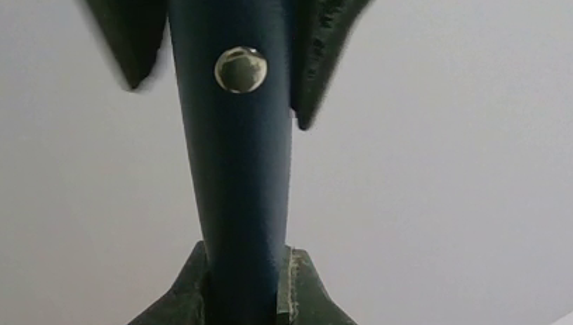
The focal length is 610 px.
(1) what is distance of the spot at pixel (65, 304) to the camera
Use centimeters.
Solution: 72.2 centimeters
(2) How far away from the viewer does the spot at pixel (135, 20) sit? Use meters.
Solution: 0.098 meters
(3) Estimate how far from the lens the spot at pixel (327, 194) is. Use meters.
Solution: 0.733 meters
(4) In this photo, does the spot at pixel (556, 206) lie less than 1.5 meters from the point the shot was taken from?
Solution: yes
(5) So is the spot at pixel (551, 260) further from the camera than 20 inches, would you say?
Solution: yes
